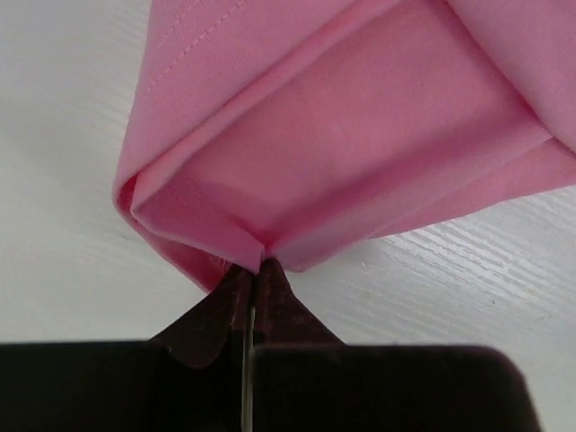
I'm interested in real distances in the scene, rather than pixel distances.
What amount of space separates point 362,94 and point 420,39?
0.020 m

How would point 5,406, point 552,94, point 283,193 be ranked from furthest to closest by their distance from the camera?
point 283,193, point 552,94, point 5,406

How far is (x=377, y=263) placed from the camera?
0.145 m

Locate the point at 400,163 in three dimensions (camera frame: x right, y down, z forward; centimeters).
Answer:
(3.3, -1.6, 13.1)

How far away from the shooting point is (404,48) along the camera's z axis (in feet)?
0.389

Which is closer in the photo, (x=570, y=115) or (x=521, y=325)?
(x=570, y=115)

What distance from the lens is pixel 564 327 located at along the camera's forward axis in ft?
0.487

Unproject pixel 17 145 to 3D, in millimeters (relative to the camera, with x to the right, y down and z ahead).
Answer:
(-90, -23, 141)

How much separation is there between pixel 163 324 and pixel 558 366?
145 mm

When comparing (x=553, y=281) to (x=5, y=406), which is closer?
(x=5, y=406)

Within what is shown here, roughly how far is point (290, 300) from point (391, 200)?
4.8 cm

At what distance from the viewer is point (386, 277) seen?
14.7 centimetres

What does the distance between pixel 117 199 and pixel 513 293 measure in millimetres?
132

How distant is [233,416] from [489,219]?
10.2cm

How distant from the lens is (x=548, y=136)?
0.122m

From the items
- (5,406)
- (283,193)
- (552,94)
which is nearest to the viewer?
(5,406)

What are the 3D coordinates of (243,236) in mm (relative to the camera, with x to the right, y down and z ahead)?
(-15, 7, 144)

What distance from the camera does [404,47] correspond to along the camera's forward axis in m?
0.119

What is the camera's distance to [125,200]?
138mm

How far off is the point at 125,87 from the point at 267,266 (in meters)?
0.069

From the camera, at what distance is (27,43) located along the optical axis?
127 millimetres

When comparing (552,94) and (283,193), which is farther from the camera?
(283,193)

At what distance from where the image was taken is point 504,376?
0.107 feet
